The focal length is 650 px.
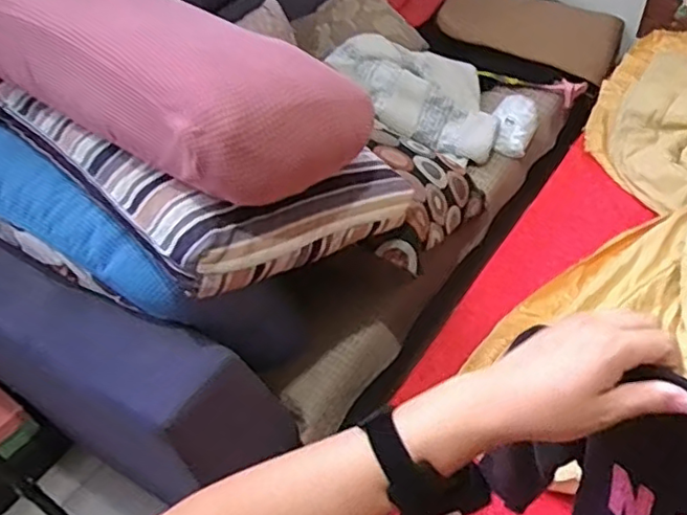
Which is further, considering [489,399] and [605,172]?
[605,172]

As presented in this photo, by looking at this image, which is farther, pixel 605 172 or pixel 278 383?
pixel 605 172

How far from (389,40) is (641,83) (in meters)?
0.81

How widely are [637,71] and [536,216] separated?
0.70 meters

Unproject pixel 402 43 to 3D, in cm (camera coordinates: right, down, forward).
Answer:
(20.4, -71.6, 215.1)

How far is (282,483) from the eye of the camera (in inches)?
17.95

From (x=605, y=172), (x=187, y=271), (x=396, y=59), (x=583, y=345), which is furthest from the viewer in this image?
(x=396, y=59)

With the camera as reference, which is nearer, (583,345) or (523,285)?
(583,345)

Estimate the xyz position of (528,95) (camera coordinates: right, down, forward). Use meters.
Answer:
(0.612, -0.536, 2.062)

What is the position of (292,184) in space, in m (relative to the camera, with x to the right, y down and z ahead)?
(-0.073, -0.113, 1.030)

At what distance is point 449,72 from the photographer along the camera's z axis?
82.47 inches

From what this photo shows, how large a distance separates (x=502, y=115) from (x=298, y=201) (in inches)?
40.95

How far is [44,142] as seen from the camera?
123.2 cm

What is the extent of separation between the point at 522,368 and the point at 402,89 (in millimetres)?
1571

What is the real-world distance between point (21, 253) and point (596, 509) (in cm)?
106.9

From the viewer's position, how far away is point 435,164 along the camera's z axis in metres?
1.54

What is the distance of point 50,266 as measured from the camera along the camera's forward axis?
1.22 m

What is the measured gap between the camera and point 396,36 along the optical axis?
2142 mm

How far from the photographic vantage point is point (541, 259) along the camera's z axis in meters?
1.53

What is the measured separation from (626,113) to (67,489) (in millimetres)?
1822

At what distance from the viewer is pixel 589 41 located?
2.17 meters

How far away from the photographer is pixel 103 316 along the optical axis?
47.82 inches

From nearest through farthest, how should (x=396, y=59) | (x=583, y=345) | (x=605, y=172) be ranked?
(x=583, y=345)
(x=605, y=172)
(x=396, y=59)
